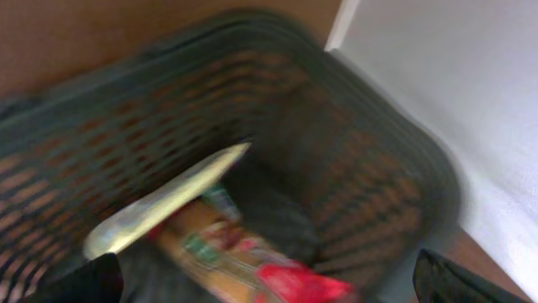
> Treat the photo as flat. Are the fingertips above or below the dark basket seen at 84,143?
The fingertips appear below the dark basket seen at 84,143 in the photo.
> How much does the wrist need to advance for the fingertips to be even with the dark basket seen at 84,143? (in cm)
The dark basket seen at 84,143 is 20 cm ahead.
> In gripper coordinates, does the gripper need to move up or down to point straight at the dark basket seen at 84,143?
Go down.
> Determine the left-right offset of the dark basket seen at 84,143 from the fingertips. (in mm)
Best guess: 181 mm left.
